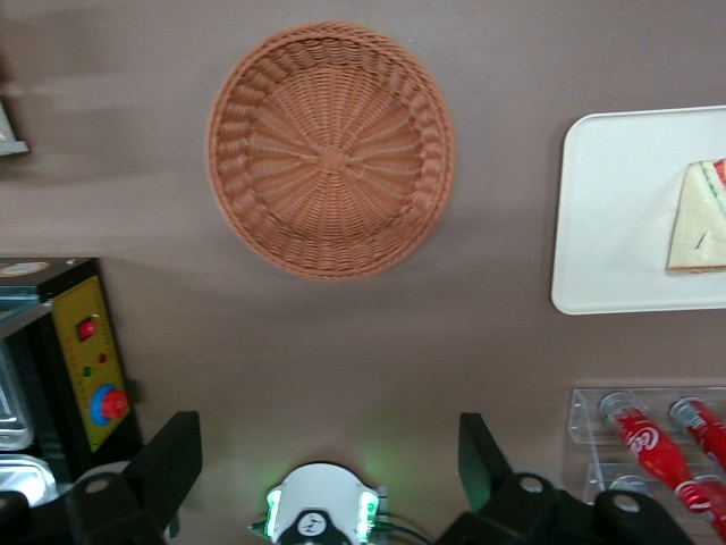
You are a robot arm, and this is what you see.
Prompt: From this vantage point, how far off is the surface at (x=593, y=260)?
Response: 59.7 centimeters.

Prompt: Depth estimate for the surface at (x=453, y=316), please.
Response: 63.5 centimeters.

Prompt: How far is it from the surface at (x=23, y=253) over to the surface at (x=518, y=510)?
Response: 75.2 centimeters.

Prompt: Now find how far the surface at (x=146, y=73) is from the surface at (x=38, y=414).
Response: 45.5 centimeters.

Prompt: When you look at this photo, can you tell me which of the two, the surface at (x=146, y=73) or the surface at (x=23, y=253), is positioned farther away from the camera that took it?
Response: The surface at (x=23, y=253).

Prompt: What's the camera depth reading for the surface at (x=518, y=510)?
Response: 9.5 centimeters.

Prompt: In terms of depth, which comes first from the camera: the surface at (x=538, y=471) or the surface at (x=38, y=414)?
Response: The surface at (x=38, y=414).

